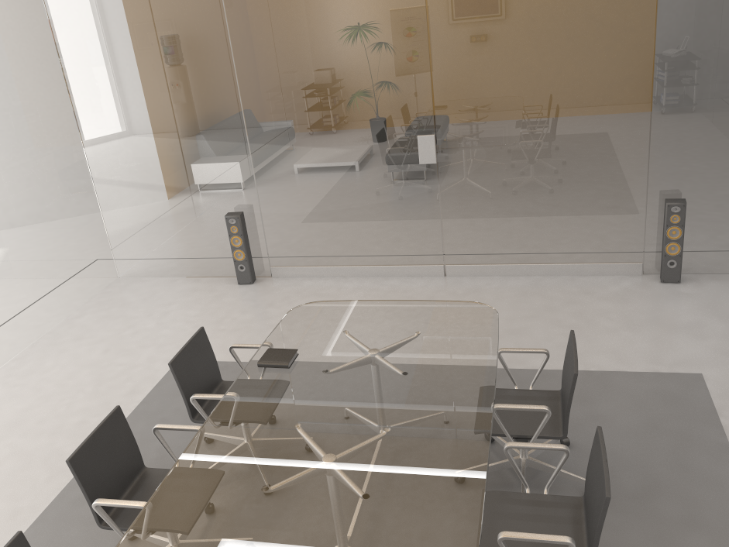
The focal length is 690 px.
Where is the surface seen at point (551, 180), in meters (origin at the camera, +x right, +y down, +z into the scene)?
(1.58, -0.78, 5.76)

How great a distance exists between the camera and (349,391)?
3.44 meters

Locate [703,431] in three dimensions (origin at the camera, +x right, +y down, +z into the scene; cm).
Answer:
(196, 91, 396)

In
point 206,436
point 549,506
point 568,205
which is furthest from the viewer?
point 568,205

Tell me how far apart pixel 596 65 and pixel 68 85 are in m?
4.70

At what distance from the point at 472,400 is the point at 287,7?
152 inches

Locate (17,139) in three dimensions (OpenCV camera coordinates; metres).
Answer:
(-2.94, -1.13, 5.84)

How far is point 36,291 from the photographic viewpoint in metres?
6.05

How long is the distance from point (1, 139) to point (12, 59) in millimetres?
704

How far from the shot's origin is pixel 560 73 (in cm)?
539

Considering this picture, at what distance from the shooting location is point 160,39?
238 inches

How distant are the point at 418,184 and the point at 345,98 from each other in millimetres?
971

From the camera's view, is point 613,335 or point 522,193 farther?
point 522,193

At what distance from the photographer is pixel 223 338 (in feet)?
18.7

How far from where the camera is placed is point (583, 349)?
492cm

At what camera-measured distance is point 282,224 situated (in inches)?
256

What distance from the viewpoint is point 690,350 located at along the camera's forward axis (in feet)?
15.6

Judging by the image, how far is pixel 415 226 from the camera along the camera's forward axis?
621cm

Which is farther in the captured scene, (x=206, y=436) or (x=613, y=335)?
(x=613, y=335)

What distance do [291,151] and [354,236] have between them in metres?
0.96

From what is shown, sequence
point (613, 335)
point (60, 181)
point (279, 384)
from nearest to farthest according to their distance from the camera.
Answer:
point (279, 384) → point (613, 335) → point (60, 181)

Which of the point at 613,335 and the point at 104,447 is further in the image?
the point at 613,335

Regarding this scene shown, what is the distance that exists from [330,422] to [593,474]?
3.86 feet
